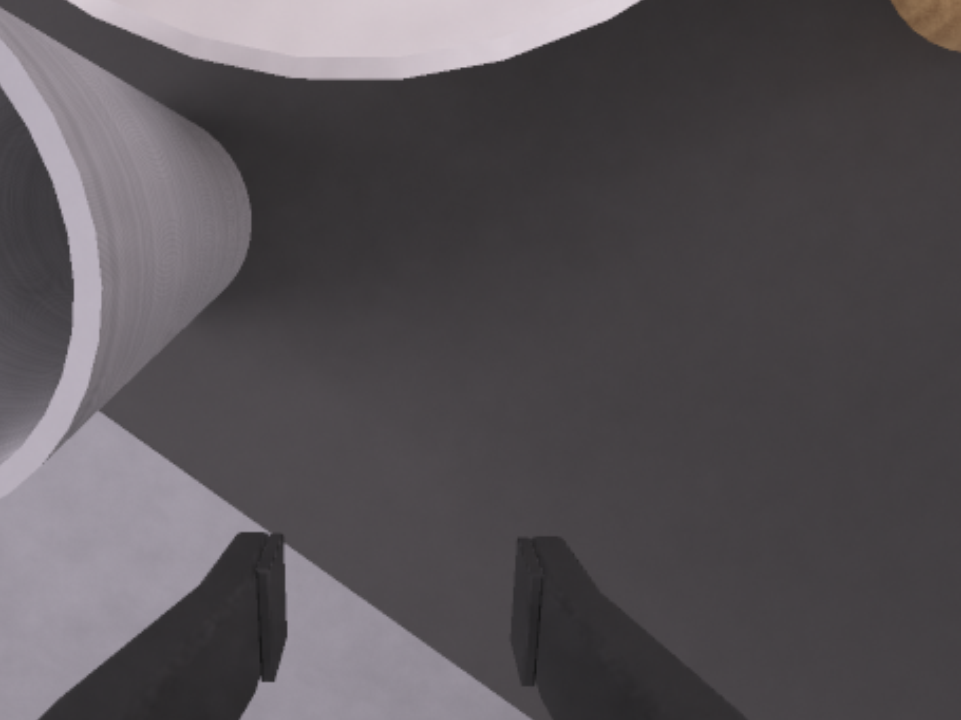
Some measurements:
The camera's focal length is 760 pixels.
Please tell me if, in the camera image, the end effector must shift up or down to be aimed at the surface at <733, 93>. up
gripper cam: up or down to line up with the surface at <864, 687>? down
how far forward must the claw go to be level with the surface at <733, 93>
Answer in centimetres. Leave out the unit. 5.6
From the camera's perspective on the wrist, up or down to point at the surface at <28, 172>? up
